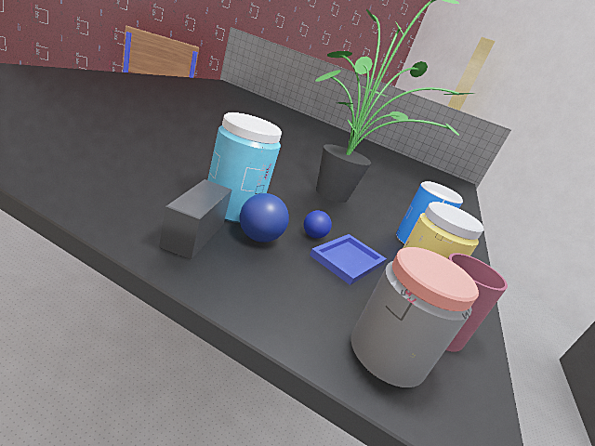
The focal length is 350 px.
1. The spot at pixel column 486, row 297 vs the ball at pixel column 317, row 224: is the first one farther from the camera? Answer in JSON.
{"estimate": false}
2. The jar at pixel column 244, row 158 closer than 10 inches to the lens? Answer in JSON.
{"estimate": false}
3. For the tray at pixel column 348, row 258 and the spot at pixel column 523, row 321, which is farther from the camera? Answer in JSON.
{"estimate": "spot at pixel column 523, row 321"}
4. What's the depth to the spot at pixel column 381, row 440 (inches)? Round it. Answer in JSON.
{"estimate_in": 12}
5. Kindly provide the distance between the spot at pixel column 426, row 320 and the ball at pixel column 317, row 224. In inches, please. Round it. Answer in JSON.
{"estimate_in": 10}
